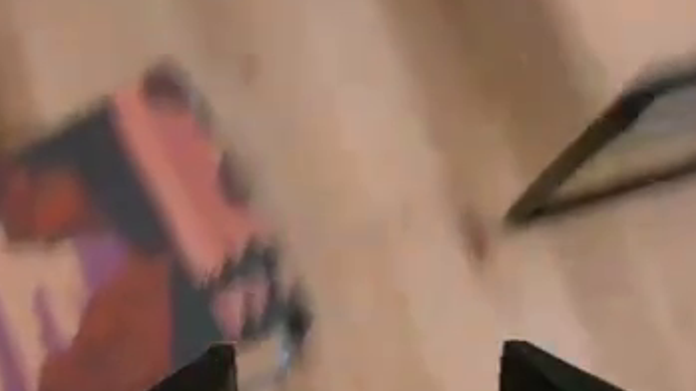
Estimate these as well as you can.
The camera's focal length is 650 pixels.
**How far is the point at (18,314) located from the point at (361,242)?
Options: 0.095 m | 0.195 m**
0.195 m

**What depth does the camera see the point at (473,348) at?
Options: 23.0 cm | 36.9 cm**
36.9 cm

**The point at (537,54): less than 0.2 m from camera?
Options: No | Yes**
No

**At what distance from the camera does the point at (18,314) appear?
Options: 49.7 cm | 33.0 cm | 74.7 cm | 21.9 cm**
33.0 cm

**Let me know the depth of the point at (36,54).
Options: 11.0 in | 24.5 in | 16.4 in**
16.4 in

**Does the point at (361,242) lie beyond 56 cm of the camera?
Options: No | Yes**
No

